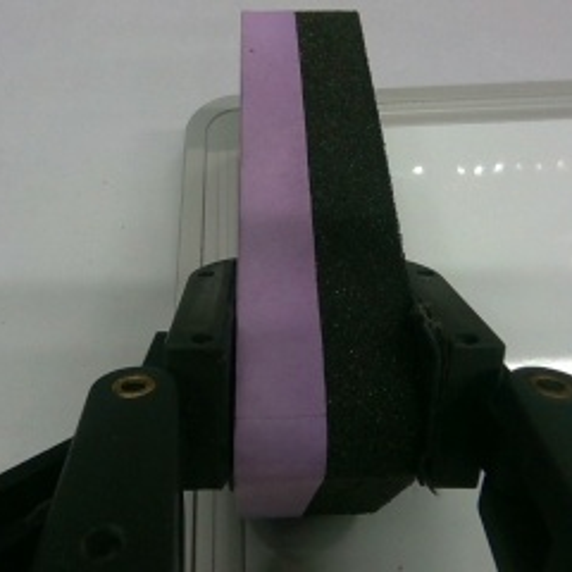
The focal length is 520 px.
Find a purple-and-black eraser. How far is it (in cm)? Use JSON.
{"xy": [327, 411], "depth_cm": 7.2}
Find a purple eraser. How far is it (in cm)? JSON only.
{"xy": [282, 444], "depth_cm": 7.0}
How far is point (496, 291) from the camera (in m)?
0.140
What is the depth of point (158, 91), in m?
0.199
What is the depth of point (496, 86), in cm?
17.9
